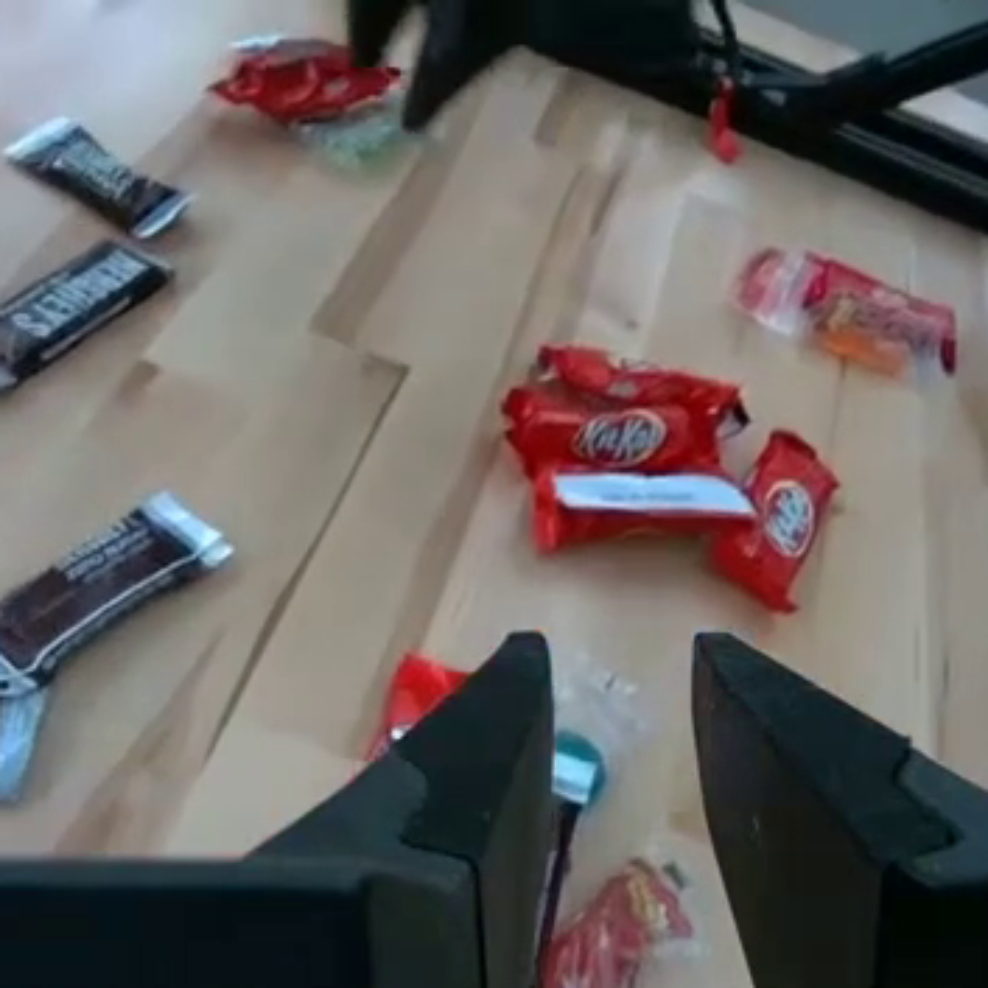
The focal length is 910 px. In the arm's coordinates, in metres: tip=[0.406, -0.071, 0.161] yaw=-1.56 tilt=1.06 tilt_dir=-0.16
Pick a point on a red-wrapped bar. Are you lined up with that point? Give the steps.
Red-wrapped bar: pixel (625, 440)
Spot straight below the gripper: (400, 973)
Offset right in the picture ≈ 0.060 m
Offset up in the picture ≈ 0.174 m
Picture right, in the arm's axes = (cos(yaw), sin(yaw)) = (cos(-1.56), sin(-1.56)) = (0.011, -1.000)
Picture up, in the arm's axes = (-sin(yaw), cos(yaw)) = (1.000, 0.011)
Move = offset right · picture right + offset up · picture up = 0.060 · (0.011, -1.000) + 0.174 · (1.000, 0.011) = (0.175, -0.058) m
Target = tip + move = (0.406, -0.071) + (0.175, -0.058) = (0.581, -0.129) m
Distance to move = √(0.175² + (-0.058)²) = 0.184 m
Lined up (within 0.02 m)? 0.184 ≥ 0.02, so no
